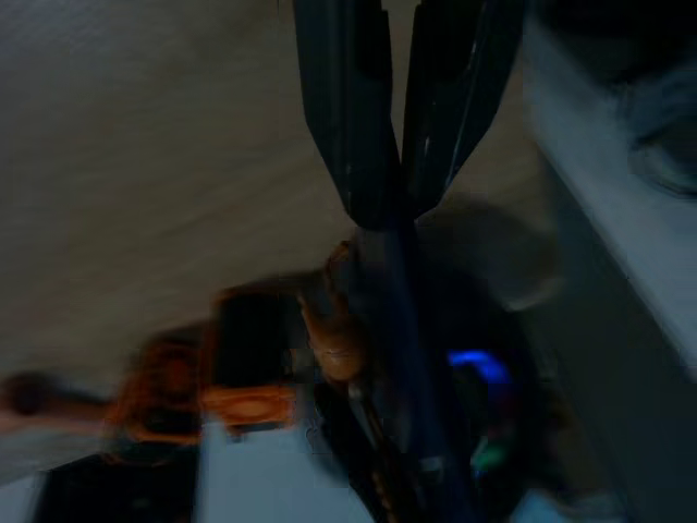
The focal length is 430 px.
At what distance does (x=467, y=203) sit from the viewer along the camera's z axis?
11.69 inches

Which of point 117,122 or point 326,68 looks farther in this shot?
point 117,122

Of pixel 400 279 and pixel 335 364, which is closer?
pixel 400 279

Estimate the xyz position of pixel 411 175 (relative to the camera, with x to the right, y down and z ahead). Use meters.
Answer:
(0.012, -0.018, 0.083)

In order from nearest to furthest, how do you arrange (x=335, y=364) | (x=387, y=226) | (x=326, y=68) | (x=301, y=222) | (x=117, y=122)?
(x=326, y=68), (x=387, y=226), (x=335, y=364), (x=117, y=122), (x=301, y=222)

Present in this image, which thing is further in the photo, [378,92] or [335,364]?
[335,364]

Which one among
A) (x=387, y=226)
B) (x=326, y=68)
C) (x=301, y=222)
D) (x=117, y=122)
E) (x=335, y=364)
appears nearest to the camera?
(x=326, y=68)

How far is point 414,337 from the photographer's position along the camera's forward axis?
0.278 feet

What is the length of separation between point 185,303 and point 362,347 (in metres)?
0.246

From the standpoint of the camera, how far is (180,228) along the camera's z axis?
27.7 cm

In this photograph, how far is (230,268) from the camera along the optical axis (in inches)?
12.49

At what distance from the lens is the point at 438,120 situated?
7.1 cm

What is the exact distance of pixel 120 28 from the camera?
0.179 meters

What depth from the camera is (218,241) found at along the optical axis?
0.292 metres

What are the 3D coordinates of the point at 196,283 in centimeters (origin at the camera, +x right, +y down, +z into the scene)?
(-11.6, 1.1, 32.5)

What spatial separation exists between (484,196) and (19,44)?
261mm

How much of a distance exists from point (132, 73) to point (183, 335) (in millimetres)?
238

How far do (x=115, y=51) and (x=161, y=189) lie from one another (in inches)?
3.15

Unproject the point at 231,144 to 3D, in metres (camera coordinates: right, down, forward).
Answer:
(-0.064, -0.068, 0.232)

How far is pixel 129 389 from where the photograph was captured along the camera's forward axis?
1.168 feet

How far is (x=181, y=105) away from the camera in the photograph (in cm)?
20.9

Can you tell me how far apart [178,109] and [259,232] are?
0.100 m

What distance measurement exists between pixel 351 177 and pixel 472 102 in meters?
0.024
